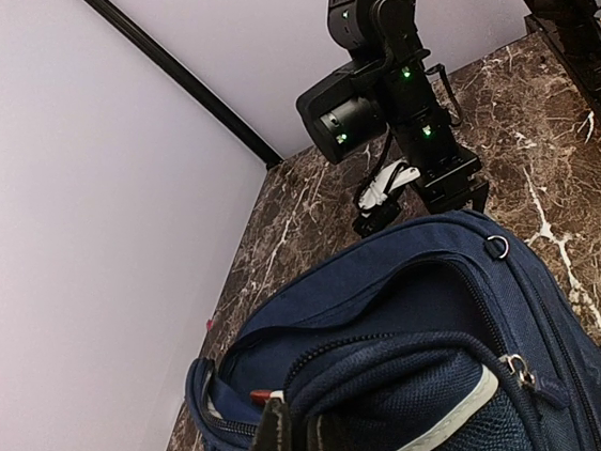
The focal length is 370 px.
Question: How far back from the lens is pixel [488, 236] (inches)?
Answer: 7 in

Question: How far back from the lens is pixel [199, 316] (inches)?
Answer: 28 in

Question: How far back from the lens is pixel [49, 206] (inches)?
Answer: 21 in

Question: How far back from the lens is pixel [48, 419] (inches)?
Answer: 17 in

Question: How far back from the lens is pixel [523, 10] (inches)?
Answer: 21 in

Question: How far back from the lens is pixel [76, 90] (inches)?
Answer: 25 in

